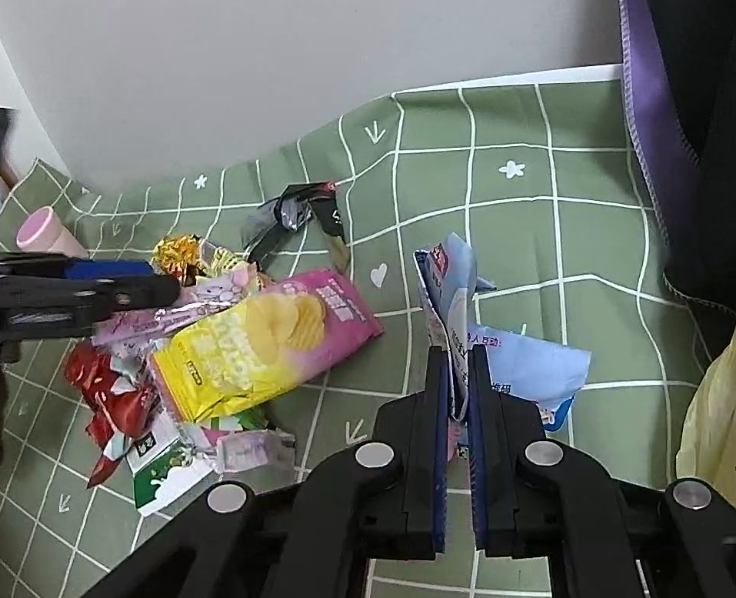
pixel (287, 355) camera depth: 239 mm
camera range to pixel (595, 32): 226 mm
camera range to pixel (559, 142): 246 mm
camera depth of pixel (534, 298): 210 mm
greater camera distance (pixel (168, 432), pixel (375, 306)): Pixel (375, 306)
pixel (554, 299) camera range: 203 mm
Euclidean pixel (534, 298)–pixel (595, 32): 168 mm
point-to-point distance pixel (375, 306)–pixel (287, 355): 67 mm
